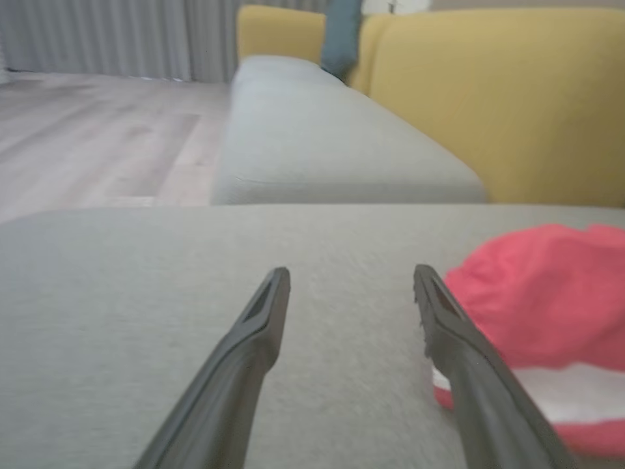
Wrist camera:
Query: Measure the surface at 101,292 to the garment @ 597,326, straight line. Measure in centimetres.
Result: around 32.7 cm
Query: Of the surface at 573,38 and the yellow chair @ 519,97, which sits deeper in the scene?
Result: the yellow chair @ 519,97
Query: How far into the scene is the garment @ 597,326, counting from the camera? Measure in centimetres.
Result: around 14.5 cm
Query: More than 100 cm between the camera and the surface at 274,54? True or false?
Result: true
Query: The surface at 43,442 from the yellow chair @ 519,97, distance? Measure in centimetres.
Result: around 81.5 cm
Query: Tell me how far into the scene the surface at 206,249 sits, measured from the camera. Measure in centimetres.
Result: around 30.9 cm
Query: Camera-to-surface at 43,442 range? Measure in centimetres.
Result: around 16.3 cm
